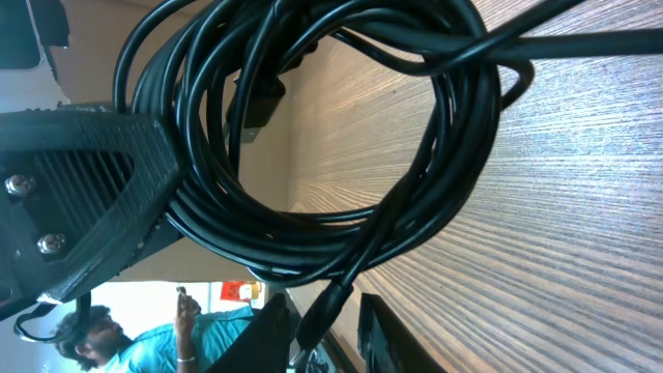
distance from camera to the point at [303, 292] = 71.1 cm
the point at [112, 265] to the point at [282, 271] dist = 5.7 cm
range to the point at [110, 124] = 8.9 cm
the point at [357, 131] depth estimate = 46.5 cm
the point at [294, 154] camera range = 85.1 cm
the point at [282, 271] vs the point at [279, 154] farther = the point at [279, 154]
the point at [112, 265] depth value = 10.8 cm
